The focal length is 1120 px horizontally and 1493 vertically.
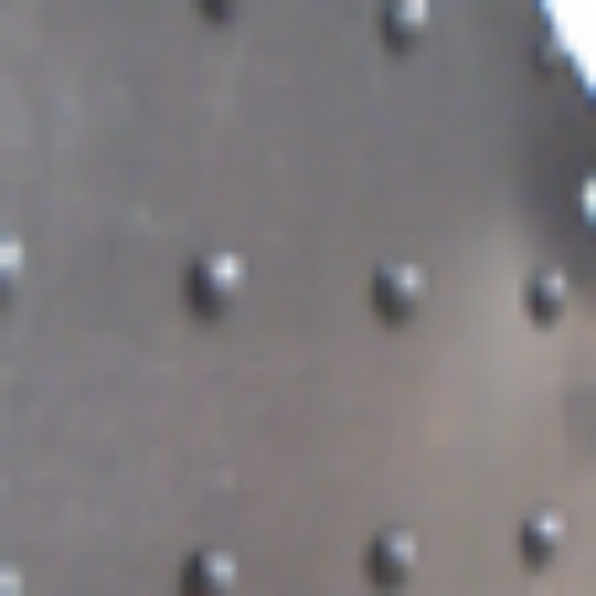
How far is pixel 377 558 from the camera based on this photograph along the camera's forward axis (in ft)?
0.448

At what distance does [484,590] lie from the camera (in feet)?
0.468

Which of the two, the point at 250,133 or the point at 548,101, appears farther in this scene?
the point at 548,101

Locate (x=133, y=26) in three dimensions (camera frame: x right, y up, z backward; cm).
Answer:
(-1.8, 2.1, -11.6)

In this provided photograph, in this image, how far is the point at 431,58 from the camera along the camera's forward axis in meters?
0.136

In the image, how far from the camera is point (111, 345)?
11.6 centimetres

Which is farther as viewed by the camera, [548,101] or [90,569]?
[548,101]

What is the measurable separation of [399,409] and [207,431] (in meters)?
0.026

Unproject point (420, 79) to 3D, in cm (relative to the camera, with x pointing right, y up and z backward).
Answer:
(1.5, 2.0, -13.5)

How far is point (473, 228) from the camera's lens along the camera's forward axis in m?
0.140

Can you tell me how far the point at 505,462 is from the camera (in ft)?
0.471

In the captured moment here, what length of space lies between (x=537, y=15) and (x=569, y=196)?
1.9cm

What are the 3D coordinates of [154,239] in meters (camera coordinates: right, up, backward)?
(-0.015, 0.005, -0.118)

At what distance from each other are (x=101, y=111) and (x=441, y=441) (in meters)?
0.053

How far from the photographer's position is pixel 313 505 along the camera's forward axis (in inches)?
5.08

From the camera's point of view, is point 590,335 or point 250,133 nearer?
point 250,133

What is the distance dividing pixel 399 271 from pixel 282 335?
0.058ft

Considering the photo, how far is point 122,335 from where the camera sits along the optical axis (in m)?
0.117

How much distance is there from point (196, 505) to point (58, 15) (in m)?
0.042

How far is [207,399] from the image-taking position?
122 millimetres
